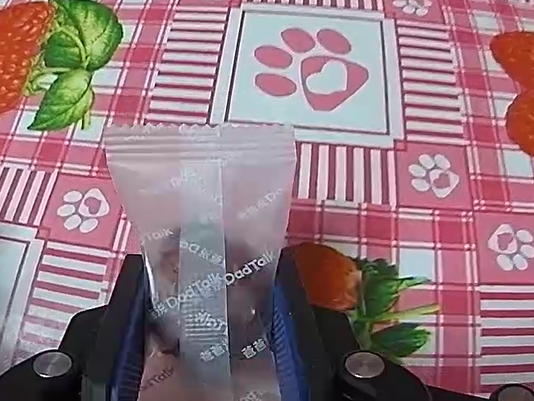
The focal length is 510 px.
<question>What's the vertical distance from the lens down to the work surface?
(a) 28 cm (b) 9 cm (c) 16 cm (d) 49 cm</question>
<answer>c</answer>
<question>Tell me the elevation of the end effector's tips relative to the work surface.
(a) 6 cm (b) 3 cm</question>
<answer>b</answer>
